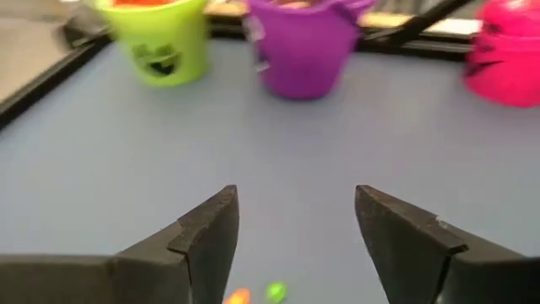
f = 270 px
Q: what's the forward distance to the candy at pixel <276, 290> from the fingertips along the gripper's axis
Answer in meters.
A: The candy at pixel <276, 290> is 0.065 meters ahead.
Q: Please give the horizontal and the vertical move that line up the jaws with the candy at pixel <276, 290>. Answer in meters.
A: It needs 0.007 meters left and 0.114 meters down.
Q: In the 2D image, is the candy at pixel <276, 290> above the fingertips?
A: No.
